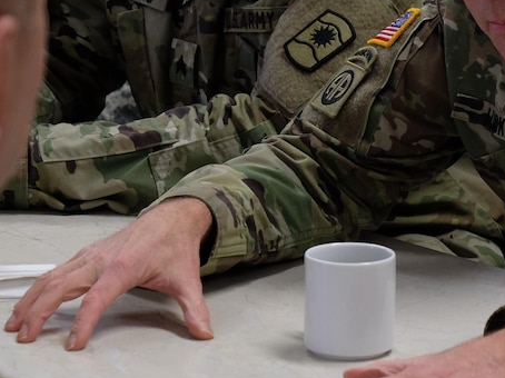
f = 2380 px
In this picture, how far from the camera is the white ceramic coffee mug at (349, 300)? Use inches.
76.1 inches
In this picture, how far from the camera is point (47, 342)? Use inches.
77.8 inches
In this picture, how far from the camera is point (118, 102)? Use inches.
117.1 inches
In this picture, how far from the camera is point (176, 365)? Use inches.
75.9 inches
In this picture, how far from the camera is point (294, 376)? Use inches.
75.1 inches
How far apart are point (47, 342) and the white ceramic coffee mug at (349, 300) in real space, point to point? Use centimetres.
25.9 centimetres
